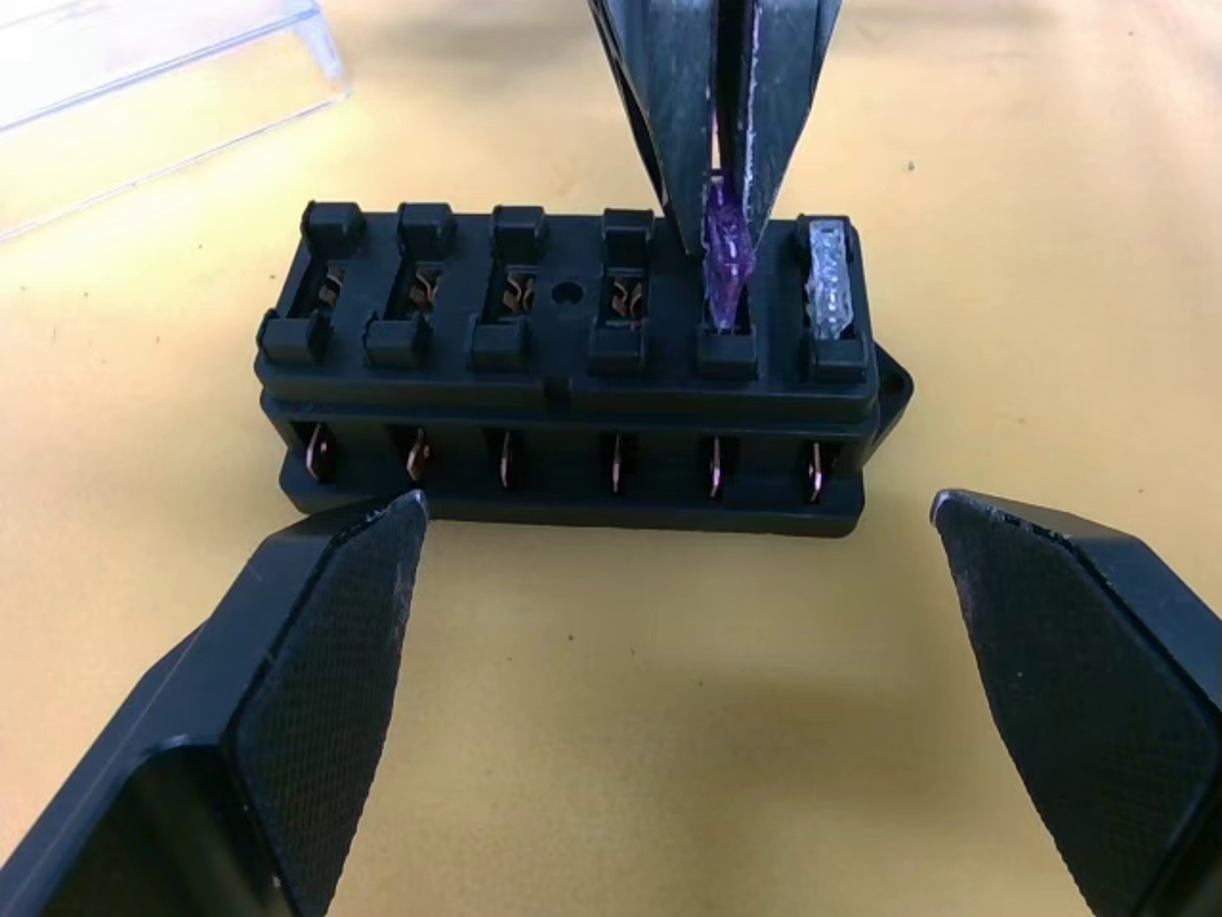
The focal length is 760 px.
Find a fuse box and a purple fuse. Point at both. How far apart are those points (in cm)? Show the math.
Fuse box: pixel (571, 375), depth ~ 10.4 cm
Purple fuse: pixel (726, 237), depth ~ 10.0 cm
Gap in the image plane ~ 2.7 cm
Depth gap = 10.4 - 10.0 = 0.4 cm
Total distance = sqrt(gap in the image plane**2 + depth gap**2) = sqrt(2.7**2 + 0.4**2) = 2.7 cm
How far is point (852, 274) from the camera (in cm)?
10.9
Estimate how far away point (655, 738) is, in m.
0.105
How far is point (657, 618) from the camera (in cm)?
11.4
